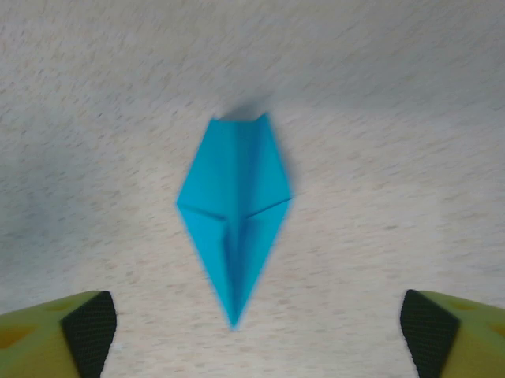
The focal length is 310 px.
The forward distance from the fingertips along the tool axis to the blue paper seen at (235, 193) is 18.4 cm.
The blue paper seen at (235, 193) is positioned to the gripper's left.
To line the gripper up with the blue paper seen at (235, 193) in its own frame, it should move 1.9 cm left and 5.3 cm down.
